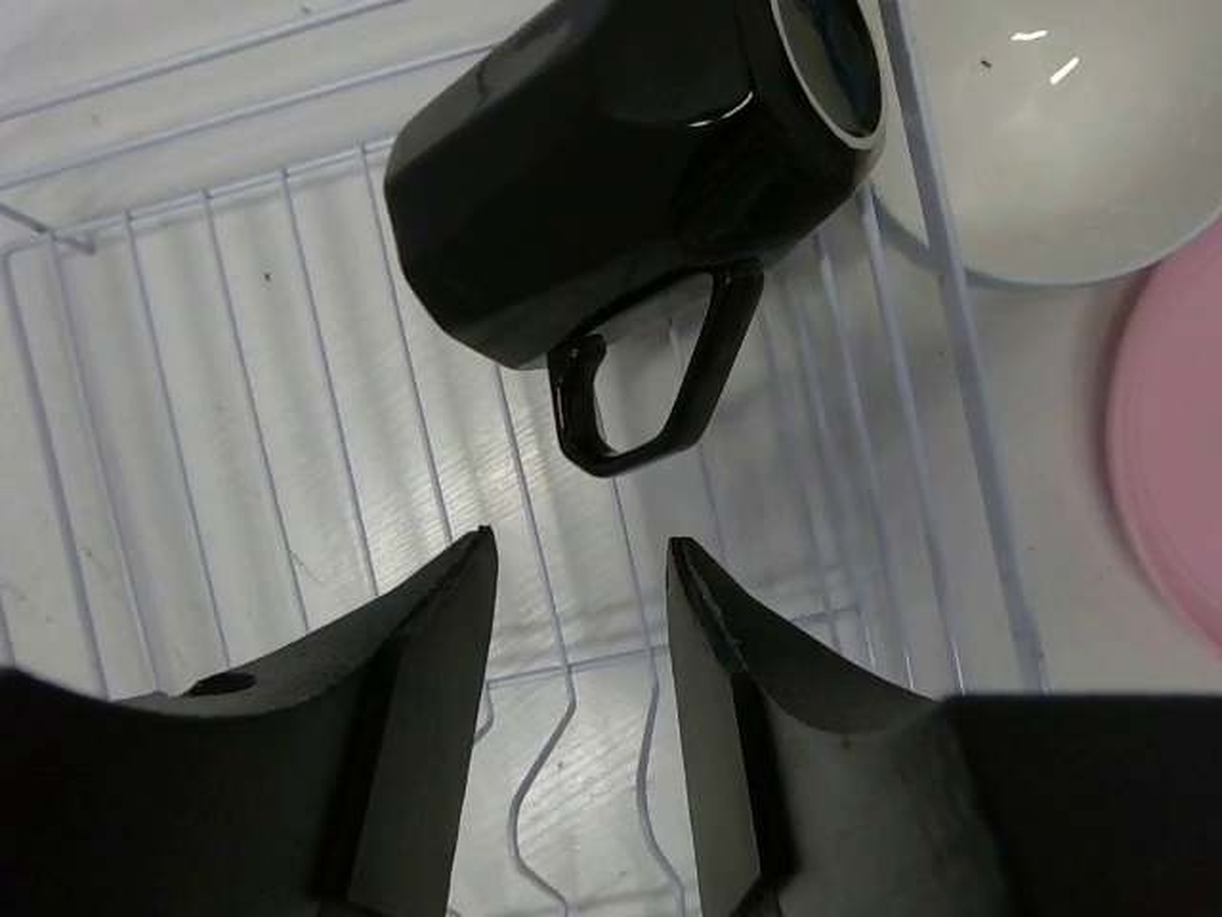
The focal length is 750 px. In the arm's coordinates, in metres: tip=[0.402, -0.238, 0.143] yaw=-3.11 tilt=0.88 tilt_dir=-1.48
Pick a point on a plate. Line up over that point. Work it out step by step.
Plate: pixel (1075, 106)
Where the gripper would land: (618, 511)
Error right in the image ≈ 0.150 m
Error up in the image ≈ 0.137 m
Image right, in the arm's axes = (cos(yaw), sin(yaw)) = (cos(-3.11), sin(-3.11)) = (-1.000, -0.032)
Image up, in the arm's axes = (-sin(yaw), cos(yaw)) = (0.032, -1.000)
Move = error right × image right + error up × image up = 0.150 × (-1.000, -0.032) + 0.137 × (0.032, -1.000) = (-0.146, -0.142) m
New position = tip + move = (0.402, -0.238) + (-0.146, -0.142) = (0.256, -0.380) m
Length of the move = √((-0.146)² + (-0.142)²) = 0.204 m
Lined up already (within 0.02 m)? 0.204 ≥ 0.02, so no
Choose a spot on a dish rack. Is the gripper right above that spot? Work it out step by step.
Dish rack: pixel (249, 434)
Where the gripper would land: (618, 511)
Error right in the image ≈ -0.142 m
Error up in the image ≈ 0.027 m
Image right, in the arm's axes = (cos(yaw), sin(yaw)) = (cos(-3.11), sin(-3.11)) = (-1.000, -0.032)
Image up, in the arm's axes = (-sin(yaw), cos(yaw)) = (0.032, -1.000)
Move = error right × image right + error up × image up = -0.142 × (-1.000, -0.032) + 0.027 × (0.032, -1.000) = (0.143, -0.022) m
New position = tip + move = (0.402, -0.238) + (0.143, -0.022) = (0.545, -0.260) m
Length of the move = √(0.143² + (-0.022)²) = 0.145 m
Lined up (within 0.02 m)? 0.145 ≥ 0.02, so no
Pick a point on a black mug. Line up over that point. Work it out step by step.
Black mug: pixel (638, 148)
Where the gripper would land: (618, 511)
Error right in the image ≈ 0.011 m
Error up in the image ≈ 0.081 m
Image right, in the arm's axes = (cos(yaw), sin(yaw)) = (cos(-3.11), sin(-3.11)) = (-1.000, -0.032)
Image up, in the arm's axes = (-sin(yaw), cos(yaw)) = (0.032, -1.000)
Move = error right × image right + error up × image up = 0.011 × (-1.000, -0.032) + 0.081 × (0.032, -1.000) = (-0.008, -0.081) m
New position = tip + move = (0.402, -0.238) + (-0.008, -0.081) = (0.394, -0.319) m
Length of the move = √((-0.008)² + (-0.081)²) = 0.081 m
Lined up already (within 0.02 m)? 0.081 ≥ 0.02, so no
